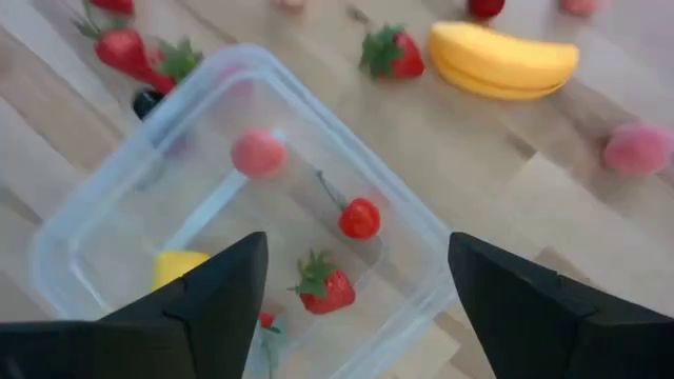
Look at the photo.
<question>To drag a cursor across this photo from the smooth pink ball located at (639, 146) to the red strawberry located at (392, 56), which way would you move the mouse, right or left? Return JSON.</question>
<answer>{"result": "left"}</answer>
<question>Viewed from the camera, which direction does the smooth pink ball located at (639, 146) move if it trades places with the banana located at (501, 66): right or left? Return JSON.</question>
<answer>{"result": "left"}</answer>
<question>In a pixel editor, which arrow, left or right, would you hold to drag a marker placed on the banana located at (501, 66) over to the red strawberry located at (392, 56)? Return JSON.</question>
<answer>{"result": "left"}</answer>
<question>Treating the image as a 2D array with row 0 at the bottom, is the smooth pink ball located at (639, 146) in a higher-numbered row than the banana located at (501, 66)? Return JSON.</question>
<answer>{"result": "no"}</answer>
